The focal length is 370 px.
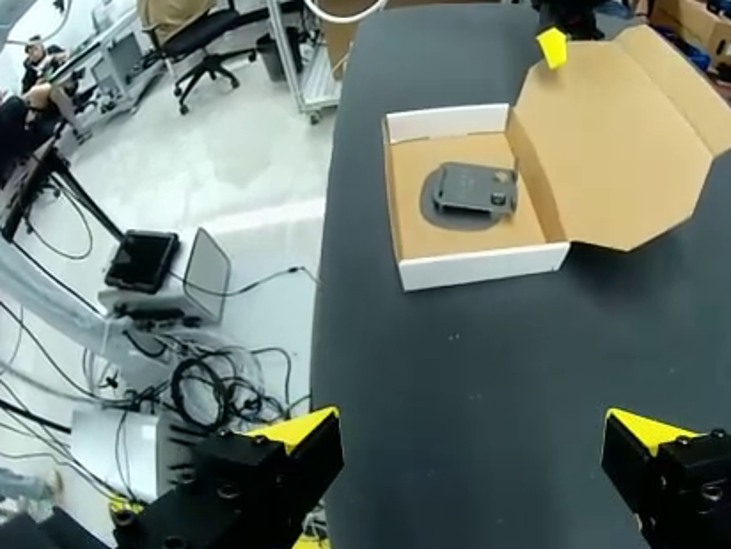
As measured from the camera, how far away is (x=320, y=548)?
796mm

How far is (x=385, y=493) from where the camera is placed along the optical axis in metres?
0.245

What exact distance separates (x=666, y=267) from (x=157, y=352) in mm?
1231

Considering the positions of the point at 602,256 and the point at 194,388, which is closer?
the point at 602,256

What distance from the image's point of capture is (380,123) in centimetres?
44.5

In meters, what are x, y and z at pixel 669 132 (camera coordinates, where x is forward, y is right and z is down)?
(0.204, 0.229, -0.116)

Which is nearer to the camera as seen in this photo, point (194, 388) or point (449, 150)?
point (449, 150)

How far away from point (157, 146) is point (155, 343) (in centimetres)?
152.3

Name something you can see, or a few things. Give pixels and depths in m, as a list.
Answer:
- stand (476, 189): 0.336 m
- tray (476, 267): 0.294 m
- lid (618, 148): 0.247 m

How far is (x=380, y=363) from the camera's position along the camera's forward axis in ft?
0.972

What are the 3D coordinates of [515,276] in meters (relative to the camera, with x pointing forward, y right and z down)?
(0.305, 0.129, 0.002)

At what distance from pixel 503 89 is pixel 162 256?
37.57 inches

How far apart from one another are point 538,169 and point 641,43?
0.566 ft

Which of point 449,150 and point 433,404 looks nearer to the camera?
point 433,404

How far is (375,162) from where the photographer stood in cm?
41.0

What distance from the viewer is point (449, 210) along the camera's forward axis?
350 millimetres

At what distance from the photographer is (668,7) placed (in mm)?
1151

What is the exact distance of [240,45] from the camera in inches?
100.17
